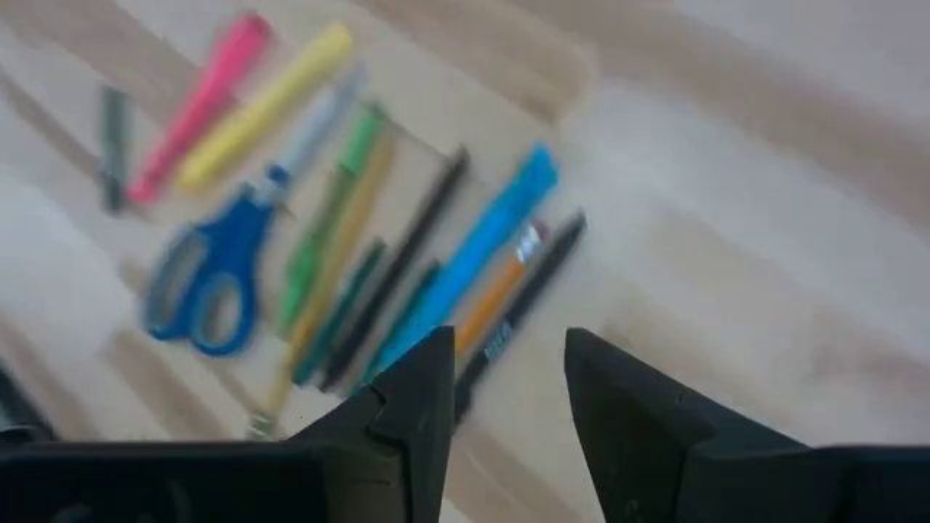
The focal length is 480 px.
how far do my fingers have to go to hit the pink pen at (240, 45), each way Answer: 0.152 metres left, 0.081 metres up and 0.227 metres forward
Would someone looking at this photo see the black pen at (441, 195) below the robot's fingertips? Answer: no
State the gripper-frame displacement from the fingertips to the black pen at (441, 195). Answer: 0.024 metres left, 0.003 metres up and 0.149 metres forward
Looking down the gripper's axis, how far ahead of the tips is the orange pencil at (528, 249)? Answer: 0.125 metres
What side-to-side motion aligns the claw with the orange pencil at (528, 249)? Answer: 0.020 metres right
